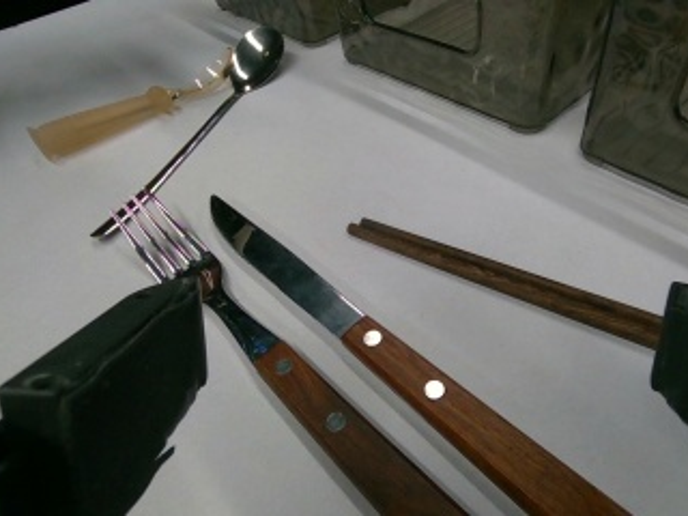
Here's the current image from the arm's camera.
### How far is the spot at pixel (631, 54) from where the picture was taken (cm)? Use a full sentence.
The range from the camera to the spot at pixel (631, 54) is 15.8 cm.

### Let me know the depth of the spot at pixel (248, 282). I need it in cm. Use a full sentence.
From where the picture was taken, the spot at pixel (248, 282) is about 18.9 cm away.

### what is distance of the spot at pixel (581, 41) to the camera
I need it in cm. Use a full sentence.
The range from the camera to the spot at pixel (581, 41) is 20.1 cm.

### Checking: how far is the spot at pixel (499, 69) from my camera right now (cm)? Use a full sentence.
The estimated depth of the spot at pixel (499, 69) from the camera is 20.9 cm.

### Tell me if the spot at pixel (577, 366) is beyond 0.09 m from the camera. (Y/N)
Y

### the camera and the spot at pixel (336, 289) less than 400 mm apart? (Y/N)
Y

